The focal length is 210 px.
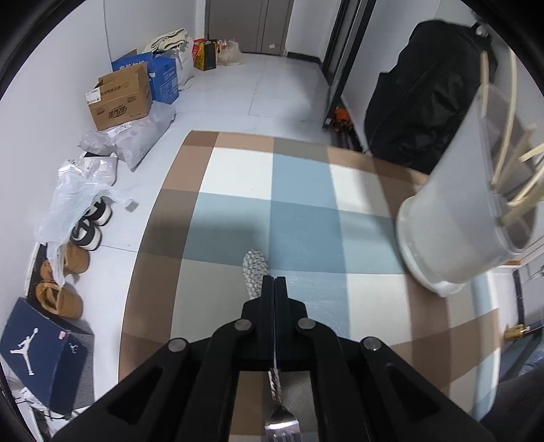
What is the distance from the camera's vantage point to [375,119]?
0.446 metres

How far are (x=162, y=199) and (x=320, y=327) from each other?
16.1cm

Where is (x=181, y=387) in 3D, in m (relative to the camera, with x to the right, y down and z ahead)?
(-0.029, 0.050, 0.049)

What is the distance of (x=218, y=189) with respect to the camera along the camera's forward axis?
0.178 metres

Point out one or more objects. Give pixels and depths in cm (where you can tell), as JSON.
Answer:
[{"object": "fork", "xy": [275, 391]}, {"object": "checked tablecloth", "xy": [306, 190], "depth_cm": 19.3}]

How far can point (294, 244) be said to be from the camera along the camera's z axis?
16.4 cm

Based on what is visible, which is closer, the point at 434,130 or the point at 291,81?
the point at 434,130

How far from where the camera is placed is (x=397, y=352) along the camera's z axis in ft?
0.421

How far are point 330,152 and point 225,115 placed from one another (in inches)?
35.62

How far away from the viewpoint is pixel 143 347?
0.107 m

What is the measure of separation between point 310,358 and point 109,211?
0.786 metres

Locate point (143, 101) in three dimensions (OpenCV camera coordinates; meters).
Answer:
(-0.526, -0.537, 0.615)

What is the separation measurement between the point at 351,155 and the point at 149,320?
26.8 cm

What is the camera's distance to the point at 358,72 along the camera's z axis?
82.6cm

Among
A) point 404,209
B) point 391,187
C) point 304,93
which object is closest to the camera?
point 404,209

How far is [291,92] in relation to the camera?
1139 millimetres

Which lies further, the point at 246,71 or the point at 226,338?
the point at 246,71

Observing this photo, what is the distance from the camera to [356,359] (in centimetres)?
6.2
